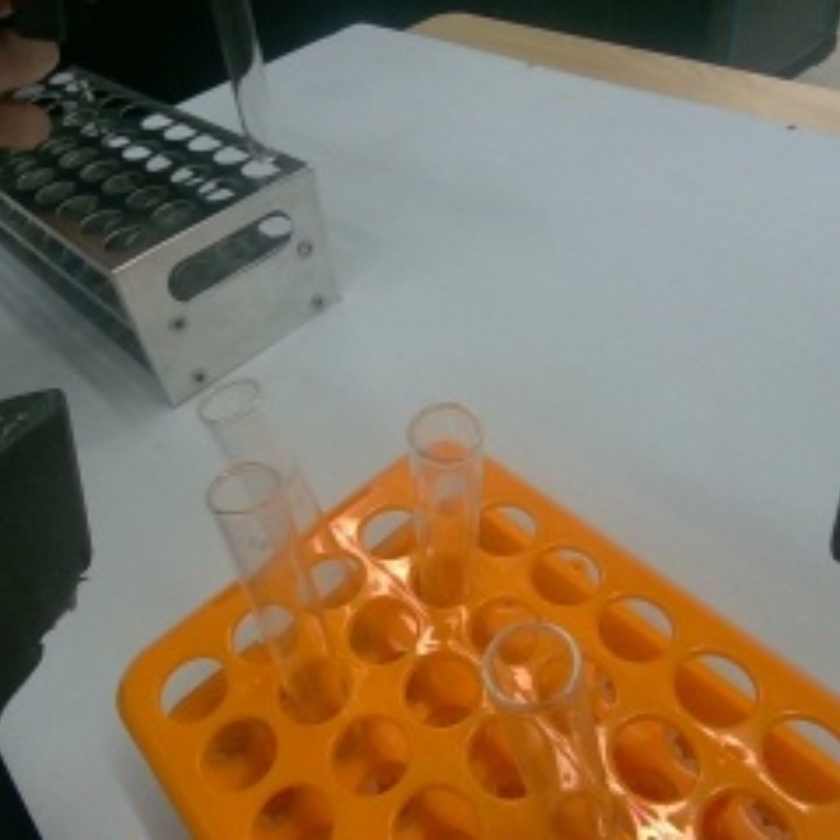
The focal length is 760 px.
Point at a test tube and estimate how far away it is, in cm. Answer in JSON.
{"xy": [446, 435], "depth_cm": 15.4}
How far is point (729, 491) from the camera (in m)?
0.27
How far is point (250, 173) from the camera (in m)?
0.34
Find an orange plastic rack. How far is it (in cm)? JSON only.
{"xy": [747, 761], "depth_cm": 16.2}
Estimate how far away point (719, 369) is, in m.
0.31
